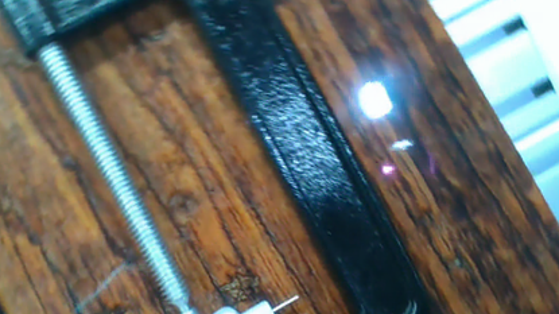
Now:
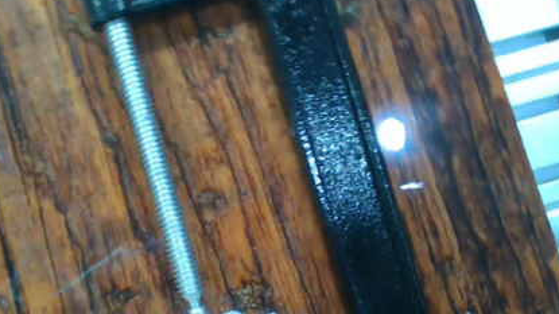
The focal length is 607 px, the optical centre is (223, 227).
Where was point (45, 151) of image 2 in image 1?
[8, 188]
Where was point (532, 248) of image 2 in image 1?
[508, 184]
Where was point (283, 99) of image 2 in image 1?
[230, 88]
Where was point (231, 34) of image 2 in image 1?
[165, 35]
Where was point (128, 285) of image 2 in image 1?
[117, 302]
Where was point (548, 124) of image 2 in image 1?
[497, 55]
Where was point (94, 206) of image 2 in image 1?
[68, 232]
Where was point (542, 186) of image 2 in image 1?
[504, 119]
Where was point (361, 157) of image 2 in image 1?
[318, 128]
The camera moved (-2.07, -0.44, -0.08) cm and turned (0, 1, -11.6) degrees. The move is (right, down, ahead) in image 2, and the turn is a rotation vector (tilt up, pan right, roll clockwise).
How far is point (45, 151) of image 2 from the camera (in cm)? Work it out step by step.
Same point in image 1: (8, 188)
Lens distortion: small
Without the rotation = (8, 188) rotated by (0, -1, 11.6) degrees = (8, 144)
Shift in x = 8 - 45 = -37 px
Pixels from centre = 8 - 223 = -215 px
Depth = (focal length * move right - pixels from centre * move ahead) / shift = (607 * (-2.07) - (-215) * (-0.08)) / (-37) = (-1256.49 - 17.2) / (-37) = -1273.69 / (-37) = 34.4 cm
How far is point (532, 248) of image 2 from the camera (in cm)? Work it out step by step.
Same point in image 1: (508, 184)
Lens distortion: small
Without the rotation = (508, 184) rotated by (0, -1, 11.6) degrees = (498, 241)
Shift in x = 498 - 532 = -34 px
Pixels from centre = 498 - 223 = 275 px
Depth = (focal length * move right - pixels from centre * move ahead) / shift = (607 * (-2.07) - 275 * (-0.08)) / (-34) = (-1256.49 - (-22)) / (-34) = -1234.49 / (-34) = 36.3 cm
